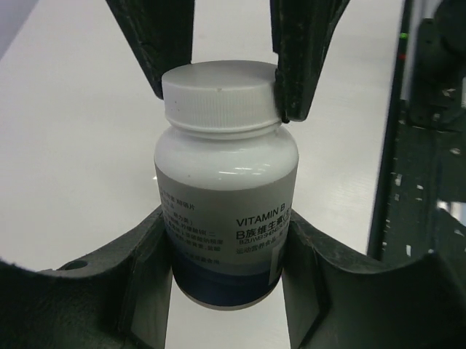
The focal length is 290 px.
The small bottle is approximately 1.8 inches in width.
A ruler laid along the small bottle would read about 3.5 inches.
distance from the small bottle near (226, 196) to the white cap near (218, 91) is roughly 1.1 inches
